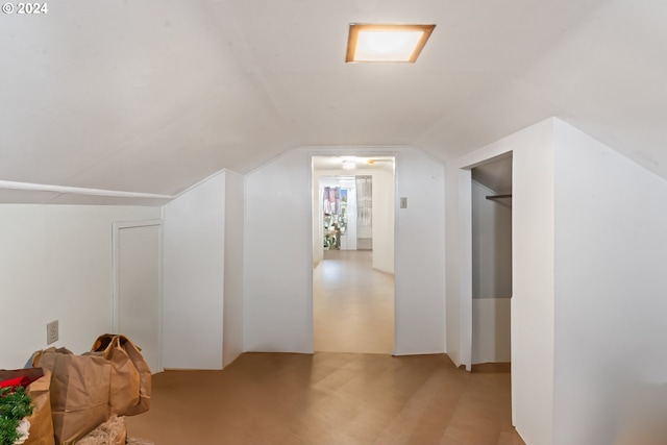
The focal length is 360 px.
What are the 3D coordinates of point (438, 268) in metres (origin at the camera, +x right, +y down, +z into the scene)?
(1.10, 0.48, 3.74)

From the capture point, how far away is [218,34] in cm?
131

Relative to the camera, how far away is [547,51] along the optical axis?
55.8 inches

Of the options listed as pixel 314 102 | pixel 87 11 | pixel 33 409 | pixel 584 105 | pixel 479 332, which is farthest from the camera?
pixel 479 332

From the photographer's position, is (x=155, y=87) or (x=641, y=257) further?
(x=641, y=257)

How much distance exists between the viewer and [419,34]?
1.36 m

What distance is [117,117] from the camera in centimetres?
147

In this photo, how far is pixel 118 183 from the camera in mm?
2166

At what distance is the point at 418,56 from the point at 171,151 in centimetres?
151

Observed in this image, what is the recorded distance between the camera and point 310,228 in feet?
12.3

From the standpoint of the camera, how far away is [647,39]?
1154 millimetres

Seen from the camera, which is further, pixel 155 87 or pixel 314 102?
pixel 314 102

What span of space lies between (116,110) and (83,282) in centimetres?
135

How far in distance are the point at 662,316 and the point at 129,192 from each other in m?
3.25

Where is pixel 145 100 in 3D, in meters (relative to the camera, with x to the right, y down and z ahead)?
(-0.78, -0.50, 1.47)

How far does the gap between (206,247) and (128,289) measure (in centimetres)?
72

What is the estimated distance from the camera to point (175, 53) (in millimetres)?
1288

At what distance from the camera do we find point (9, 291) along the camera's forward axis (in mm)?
1693

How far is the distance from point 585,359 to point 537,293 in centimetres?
39

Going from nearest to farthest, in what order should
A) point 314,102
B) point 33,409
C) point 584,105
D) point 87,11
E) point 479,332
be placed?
1. point 87,11
2. point 33,409
3. point 584,105
4. point 314,102
5. point 479,332

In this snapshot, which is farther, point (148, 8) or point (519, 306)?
point (519, 306)

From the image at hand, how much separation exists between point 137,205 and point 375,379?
8.05 feet

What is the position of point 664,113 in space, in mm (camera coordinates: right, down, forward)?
(1349, -446, 1448)
